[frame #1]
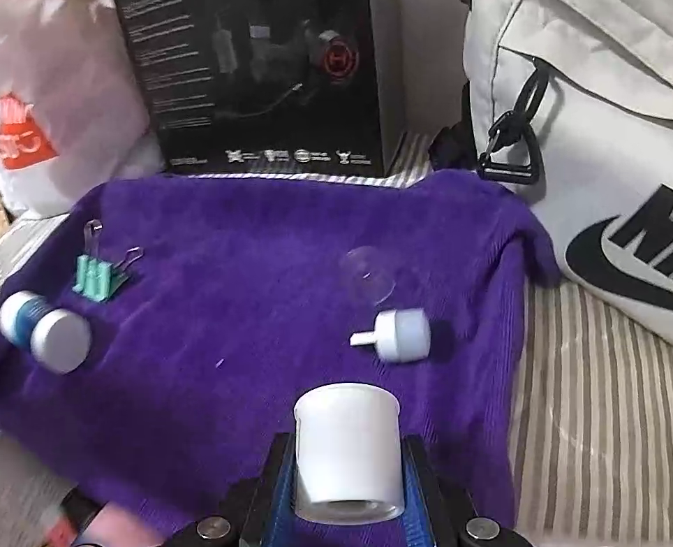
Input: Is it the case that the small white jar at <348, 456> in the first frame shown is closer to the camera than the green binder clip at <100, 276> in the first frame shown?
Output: yes
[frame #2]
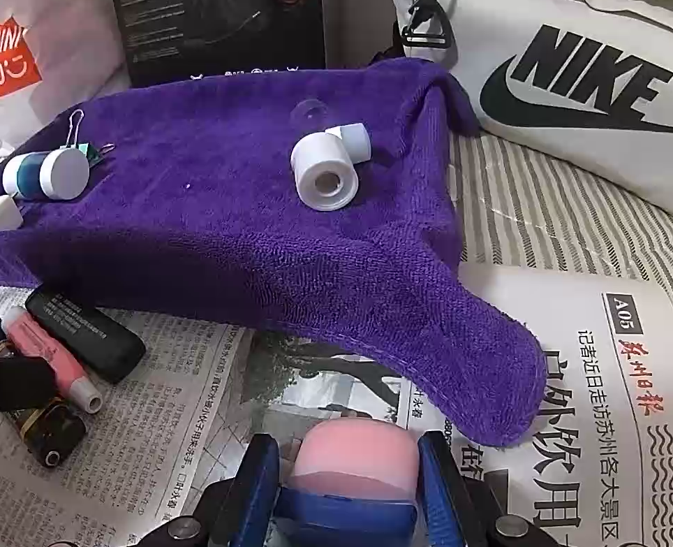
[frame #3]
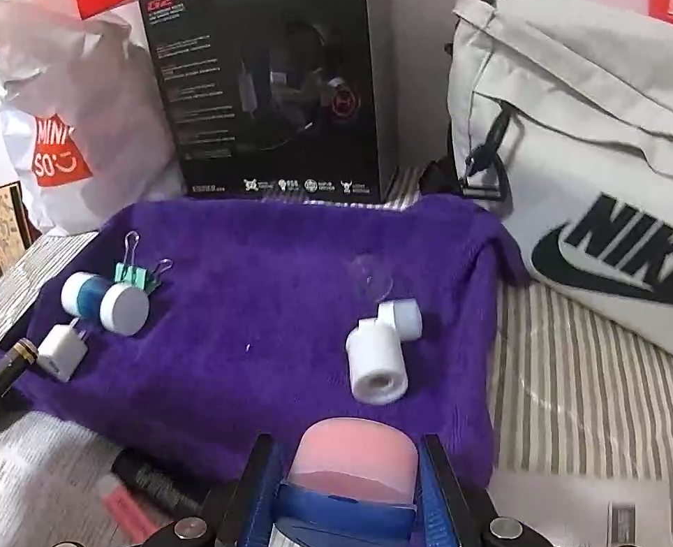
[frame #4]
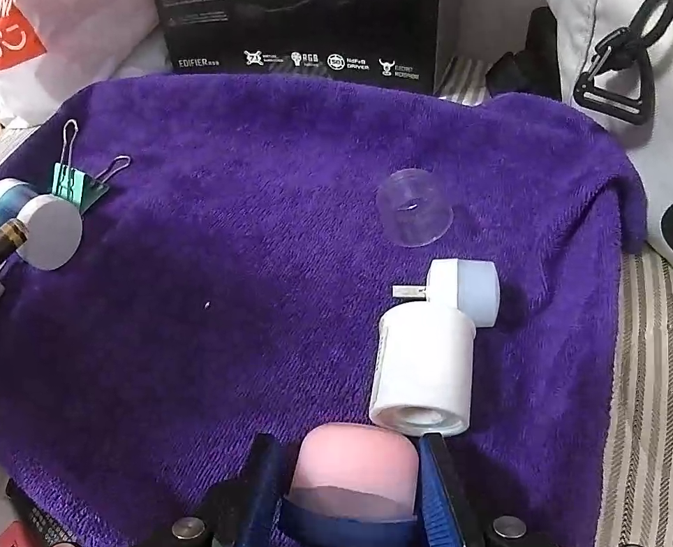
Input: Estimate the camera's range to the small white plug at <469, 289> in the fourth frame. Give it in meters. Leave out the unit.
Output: 0.128
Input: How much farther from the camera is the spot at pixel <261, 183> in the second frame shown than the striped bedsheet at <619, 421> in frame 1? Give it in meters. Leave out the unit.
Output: 0.070
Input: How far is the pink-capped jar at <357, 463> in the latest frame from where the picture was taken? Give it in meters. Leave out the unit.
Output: 0.098
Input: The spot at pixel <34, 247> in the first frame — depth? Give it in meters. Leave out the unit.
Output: 0.361
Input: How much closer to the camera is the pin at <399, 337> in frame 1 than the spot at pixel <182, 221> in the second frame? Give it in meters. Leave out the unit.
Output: 0.028
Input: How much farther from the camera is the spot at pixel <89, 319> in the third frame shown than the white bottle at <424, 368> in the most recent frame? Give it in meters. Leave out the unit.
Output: 0.175
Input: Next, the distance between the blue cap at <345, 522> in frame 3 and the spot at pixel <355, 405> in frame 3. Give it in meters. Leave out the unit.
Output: 0.128
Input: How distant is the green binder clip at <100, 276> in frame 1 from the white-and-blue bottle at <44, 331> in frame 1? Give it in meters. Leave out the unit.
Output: 0.066
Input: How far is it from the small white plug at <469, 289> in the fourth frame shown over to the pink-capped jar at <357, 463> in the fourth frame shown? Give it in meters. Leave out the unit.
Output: 0.063
